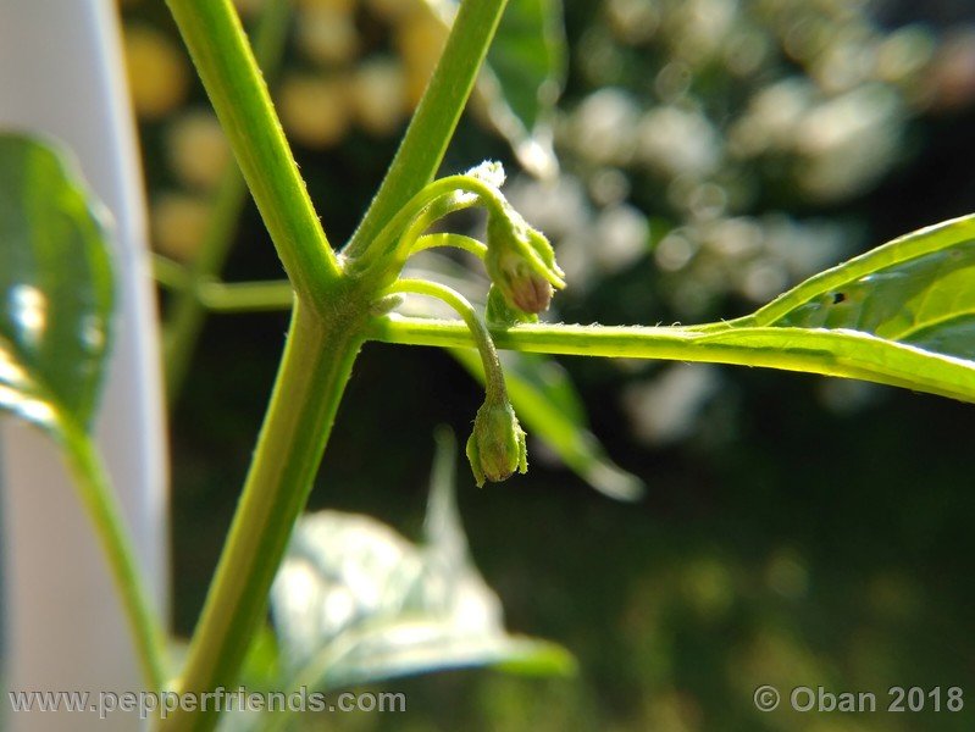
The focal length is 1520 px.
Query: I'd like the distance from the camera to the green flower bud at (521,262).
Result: 4.0 inches
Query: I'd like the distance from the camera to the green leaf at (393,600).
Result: 7.1 inches
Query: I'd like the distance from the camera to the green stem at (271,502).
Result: 4.3 inches
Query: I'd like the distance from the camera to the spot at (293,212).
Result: 4.0 inches
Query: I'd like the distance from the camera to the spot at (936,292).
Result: 4.2 inches
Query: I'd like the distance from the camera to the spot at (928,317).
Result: 4.2 inches
